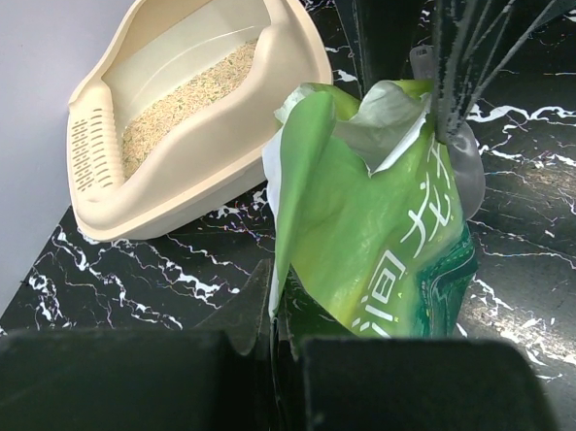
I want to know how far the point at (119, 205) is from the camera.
About 41.2 cm
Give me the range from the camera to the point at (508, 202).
About 36.5 cm
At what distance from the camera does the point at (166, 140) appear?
About 36.1 cm
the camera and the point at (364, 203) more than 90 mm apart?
Yep
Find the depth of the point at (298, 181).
About 12.2 cm
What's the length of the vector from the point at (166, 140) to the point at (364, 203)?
About 25.4 cm
